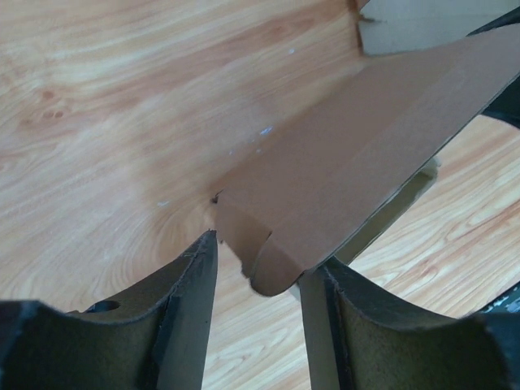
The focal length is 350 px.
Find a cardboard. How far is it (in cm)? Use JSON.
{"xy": [301, 198], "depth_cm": 12.5}
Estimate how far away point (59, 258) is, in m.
0.199
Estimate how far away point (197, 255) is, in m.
0.113
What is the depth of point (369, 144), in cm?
12.6
